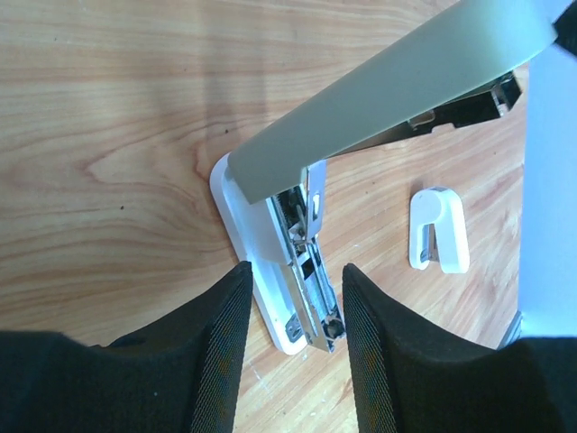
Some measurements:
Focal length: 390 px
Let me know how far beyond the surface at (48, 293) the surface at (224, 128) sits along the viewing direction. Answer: Something like 43 mm.
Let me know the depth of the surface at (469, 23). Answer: Looks like 73 mm.
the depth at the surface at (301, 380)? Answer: Roughly 218 mm.
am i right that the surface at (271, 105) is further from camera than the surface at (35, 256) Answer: Yep.
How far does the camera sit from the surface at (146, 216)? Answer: I'd estimate 139 mm.
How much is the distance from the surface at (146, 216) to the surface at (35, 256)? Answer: Best guess: 36 mm.
